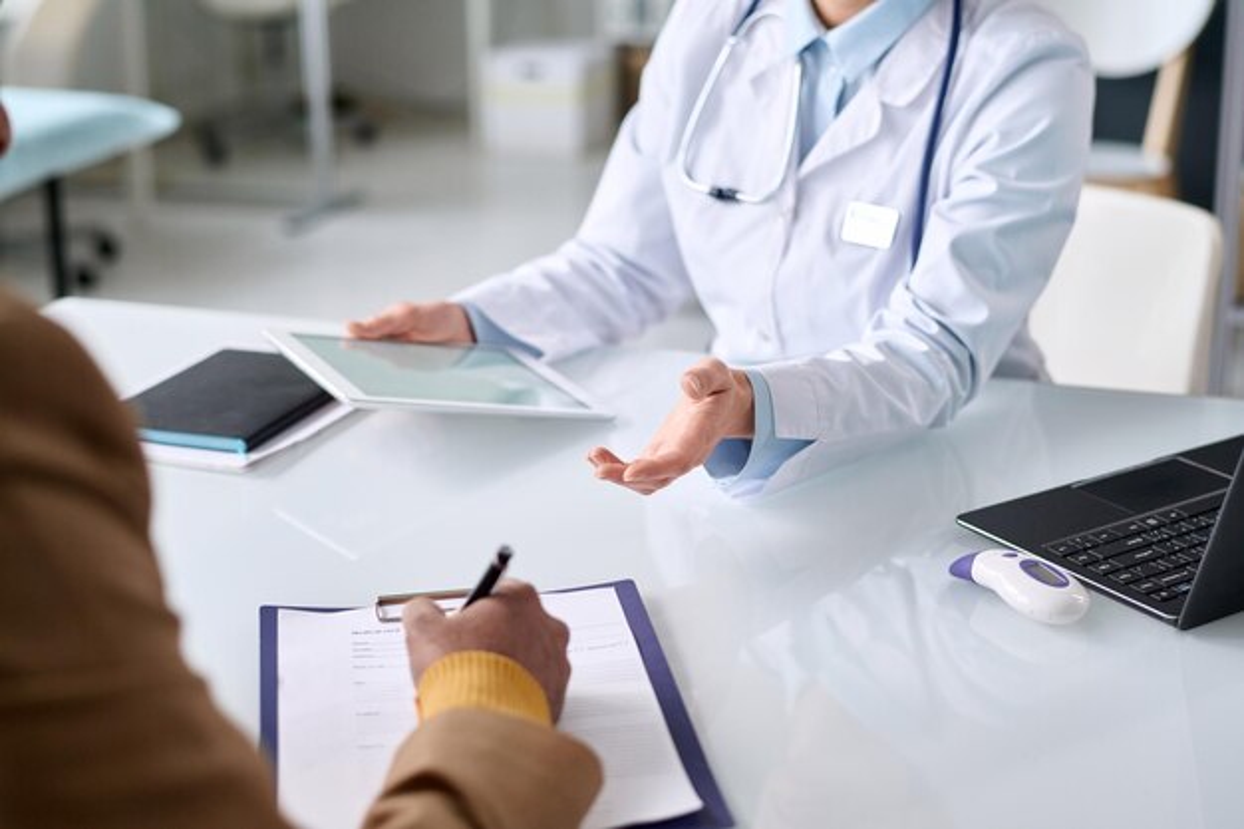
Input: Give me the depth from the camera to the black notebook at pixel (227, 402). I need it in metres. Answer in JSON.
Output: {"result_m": 1.944}
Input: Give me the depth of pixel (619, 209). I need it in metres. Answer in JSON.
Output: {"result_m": 2.251}
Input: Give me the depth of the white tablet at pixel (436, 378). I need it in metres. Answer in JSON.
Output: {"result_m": 1.965}
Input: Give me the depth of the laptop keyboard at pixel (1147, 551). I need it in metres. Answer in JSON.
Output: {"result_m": 1.715}
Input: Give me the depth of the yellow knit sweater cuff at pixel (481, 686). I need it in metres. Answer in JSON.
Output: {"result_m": 1.402}
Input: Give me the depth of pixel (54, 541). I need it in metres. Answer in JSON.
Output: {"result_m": 1.098}
